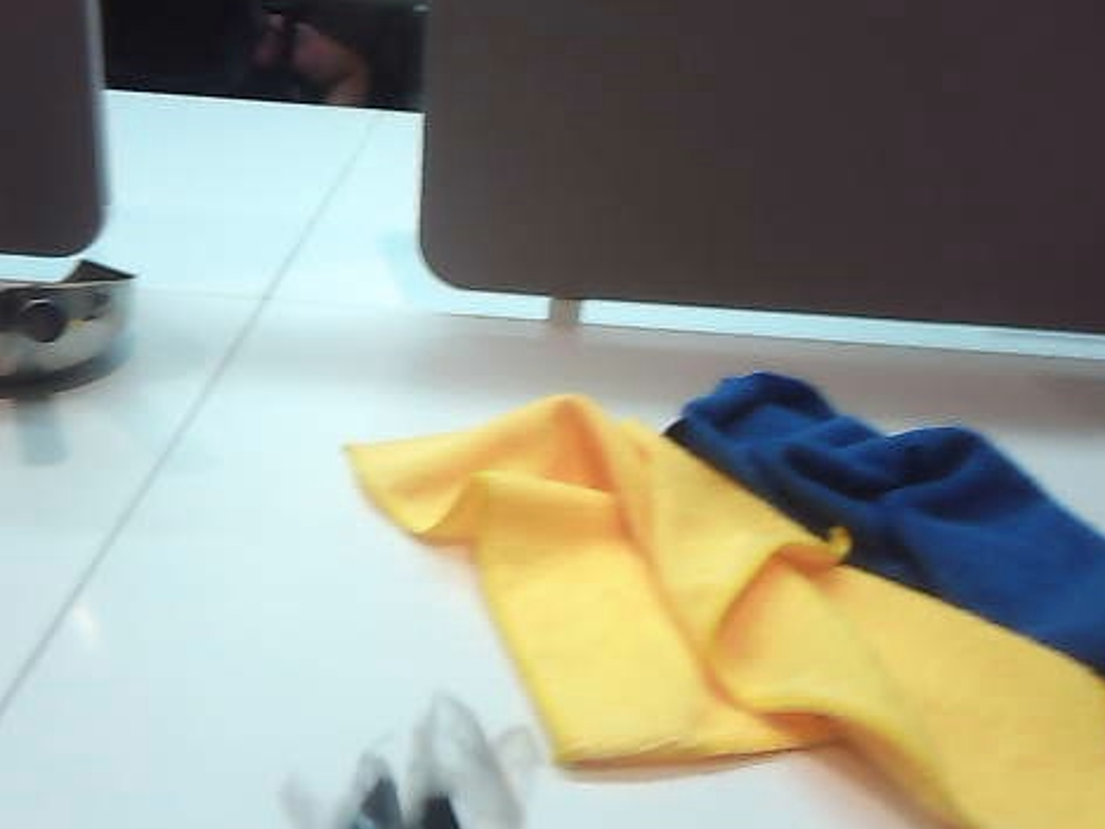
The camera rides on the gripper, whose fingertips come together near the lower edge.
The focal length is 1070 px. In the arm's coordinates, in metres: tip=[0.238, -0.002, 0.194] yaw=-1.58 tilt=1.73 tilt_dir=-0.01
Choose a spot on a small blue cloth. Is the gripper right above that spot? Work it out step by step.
Small blue cloth: pixel (914, 501)
Going straight down, the gripper lands: below the picture
Gap right in the picture ≈ 0.190 m
Gap up in the picture ≈ 0.347 m
Picture right, in the arm's axes = (cos(yaw), sin(yaw)) = (cos(-1.58), sin(-1.58)) = (-0.009, -1.000)
Picture up, in the arm's axes = (-sin(yaw), cos(yaw)) = (1.000, -0.009)
Move = gap right × picture right + gap up × picture up = 0.190 × (-0.009, -1.000) + 0.347 × (1.000, -0.009) = (0.345, -0.193) m
New position = tip + move = (0.238, -0.002) + (0.345, -0.193) = (0.583, -0.195) m
Distance to move = √(0.345² + (-0.193)²) = 0.395 m
Lined up (within 0.02 m)? 0.395 ≥ 0.02, so no
